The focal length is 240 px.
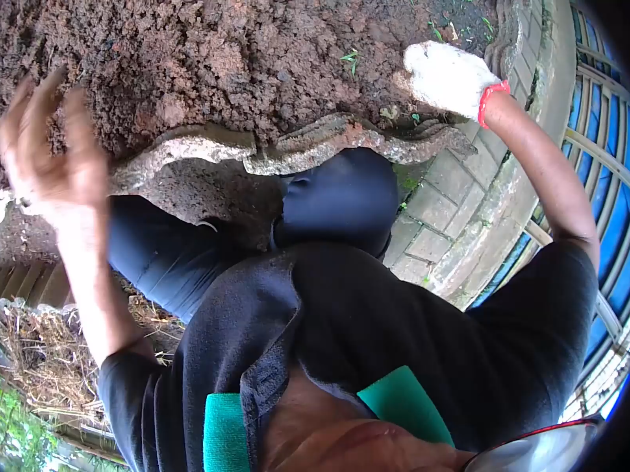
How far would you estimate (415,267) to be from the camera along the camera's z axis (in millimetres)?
787

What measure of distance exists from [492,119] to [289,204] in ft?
0.805

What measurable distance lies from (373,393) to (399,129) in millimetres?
296

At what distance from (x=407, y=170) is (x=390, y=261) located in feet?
0.932

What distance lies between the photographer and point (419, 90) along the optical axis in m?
0.207

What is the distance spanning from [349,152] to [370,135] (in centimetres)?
2.9

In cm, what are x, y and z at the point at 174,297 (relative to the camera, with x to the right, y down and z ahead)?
(-23.6, 10.7, 35.3)

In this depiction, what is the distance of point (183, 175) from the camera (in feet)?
1.601

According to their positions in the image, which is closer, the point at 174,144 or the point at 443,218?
the point at 174,144

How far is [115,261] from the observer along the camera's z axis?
30.7cm

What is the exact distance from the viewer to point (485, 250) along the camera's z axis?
90.0 cm

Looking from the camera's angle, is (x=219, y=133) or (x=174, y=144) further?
(x=219, y=133)

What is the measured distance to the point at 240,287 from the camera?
228 millimetres

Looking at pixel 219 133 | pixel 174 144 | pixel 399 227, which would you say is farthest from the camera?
pixel 399 227

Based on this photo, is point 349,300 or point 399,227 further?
point 399,227

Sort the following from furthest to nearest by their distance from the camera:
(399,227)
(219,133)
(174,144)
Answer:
(399,227) > (219,133) > (174,144)

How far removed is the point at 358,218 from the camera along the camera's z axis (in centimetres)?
24.4

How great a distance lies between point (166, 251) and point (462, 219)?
2.816ft

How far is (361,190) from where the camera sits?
227 millimetres

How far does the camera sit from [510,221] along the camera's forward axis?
86.1cm

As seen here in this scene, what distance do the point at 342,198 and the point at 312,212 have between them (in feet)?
0.133

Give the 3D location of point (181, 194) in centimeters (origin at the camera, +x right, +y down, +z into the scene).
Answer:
(-32.1, -10.0, 51.6)

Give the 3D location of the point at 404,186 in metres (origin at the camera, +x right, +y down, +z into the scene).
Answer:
(0.243, -0.131, 0.612)
